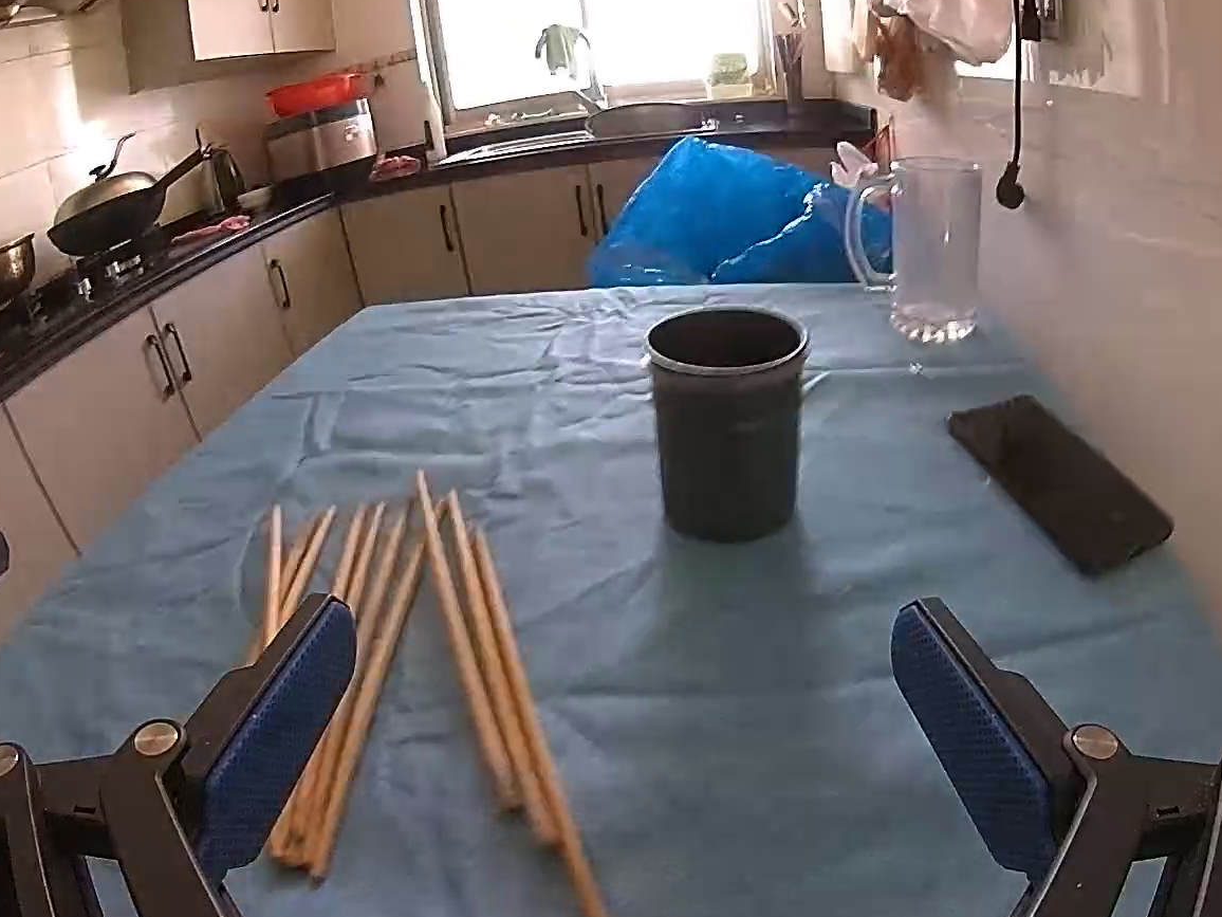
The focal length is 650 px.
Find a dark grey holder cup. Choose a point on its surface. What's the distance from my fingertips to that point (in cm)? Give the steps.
Where the fingertips would meet: pixel (628, 591), depth ≈ 12.9 cm
Dark grey holder cup: pixel (738, 422), depth ≈ 29.3 cm
Ahead = object depth - fingertip depth = 29.3 - 12.9 = 16.4 cm
Right of the fingertips ≈ 5.1 cm
Down from the fingertips ≈ -3.2 cm
Straight-line distance = √(ahead² + right² + down²) = √(16.4² + 5.1² + (-3.2)²) = 17.5 cm
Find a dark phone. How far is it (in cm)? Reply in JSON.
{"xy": [1055, 475], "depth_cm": 32.1}
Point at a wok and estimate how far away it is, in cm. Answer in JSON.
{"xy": [109, 213], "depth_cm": 102.0}
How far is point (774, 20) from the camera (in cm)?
170.4
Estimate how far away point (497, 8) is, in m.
1.908
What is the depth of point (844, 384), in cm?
46.0
